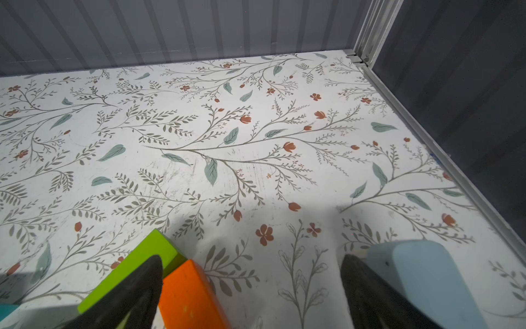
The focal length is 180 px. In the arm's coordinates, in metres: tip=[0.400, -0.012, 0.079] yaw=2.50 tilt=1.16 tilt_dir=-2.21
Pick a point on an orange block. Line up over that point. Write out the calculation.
Orange block: pixel (189, 304)
Where the gripper would land: (255, 288)
Gap right in the image ≈ -0.042 m
Gap up in the image ≈ -0.012 m
Image right, in the arm's axes = (cos(yaw), sin(yaw)) = (cos(2.50), sin(2.50)) = (-0.801, 0.598)
Image up, in the arm's axes = (-sin(yaw), cos(yaw)) = (-0.598, -0.801)
Move = gap right * image right + gap up * image up = -0.042 * (-0.801, 0.598) + (-0.012) * (-0.598, -0.801) = (0.041, -0.016) m
New position = tip + move = (0.400, -0.012) + (0.041, -0.016) = (0.441, -0.028) m
Distance to move = sqrt(0.041^2 + (-0.016)^2) = 0.044 m
Lined up before moving (within 0.02 m)? 0.044 >= 0.02, so no
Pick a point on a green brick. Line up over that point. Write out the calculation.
Green brick: pixel (156, 244)
Where the gripper would land: (255, 288)
Gap right in the image ≈ -0.075 m
Gap up in the image ≈ 0.022 m
Image right, in the arm's axes = (cos(yaw), sin(yaw)) = (cos(2.50), sin(2.50)) = (-0.801, 0.598)
Image up, in the arm's axes = (-sin(yaw), cos(yaw)) = (-0.598, -0.801)
Move = gap right * image right + gap up * image up = -0.075 * (-0.801, 0.598) + 0.022 * (-0.598, -0.801) = (0.047, -0.062) m
New position = tip + move = (0.400, -0.012) + (0.047, -0.062) = (0.447, -0.074) m
Distance to move = sqrt(0.047^2 + (-0.062)^2) = 0.078 m
Lined up before moving (within 0.02 m)? 0.078 >= 0.02, so no
